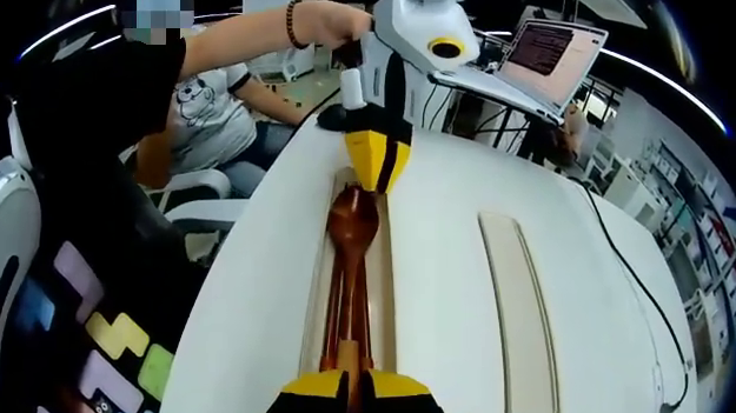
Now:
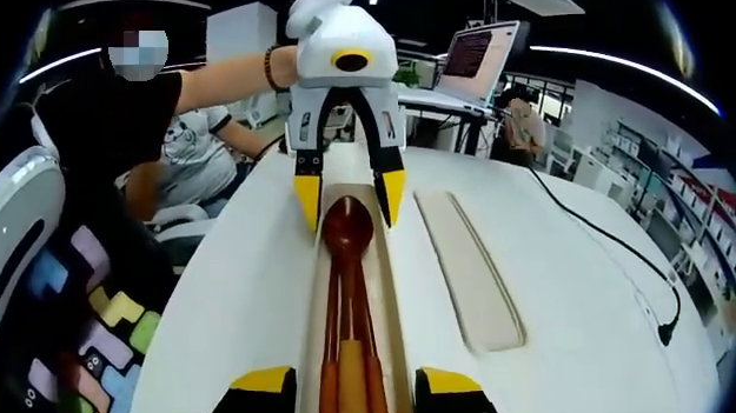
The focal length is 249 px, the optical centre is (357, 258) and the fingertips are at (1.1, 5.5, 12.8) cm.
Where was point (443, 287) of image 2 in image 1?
[497, 351]
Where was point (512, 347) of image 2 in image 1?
out of view
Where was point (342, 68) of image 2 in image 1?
[436, 54]
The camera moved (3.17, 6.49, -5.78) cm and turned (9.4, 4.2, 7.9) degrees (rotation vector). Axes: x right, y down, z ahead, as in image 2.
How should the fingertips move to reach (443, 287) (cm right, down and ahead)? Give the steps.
In image 1: (497, 351)
Lens distortion: too large to triangulate
Estimated depth ≈ 19.5 cm
Right of the camera ≈ 7.1 cm
Down from the camera ≈ 2.4 cm
From the fingertips = (right, down, depth) - fingertips = (7.1, 2.4, 19.5) - (1.1, 5.5, 12.8) = (6.0, -3.1, 6.7) cm
Would closing now pinch that exact spot? no
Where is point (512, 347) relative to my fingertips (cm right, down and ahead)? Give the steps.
In image 1: out of view, so can't triangulate
Estimated depth ≈ 15.0 cm
Right of the camera ≈ 11.5 cm
Down from the camera ≈ 6.6 cm
From the fingertips = (right, down, depth) - fingertips = (11.5, 6.6, 15.0) - (1.1, 5.5, 12.8) = (10.4, 1.1, 2.2) cm
Would closing now pinch that exact spot? no
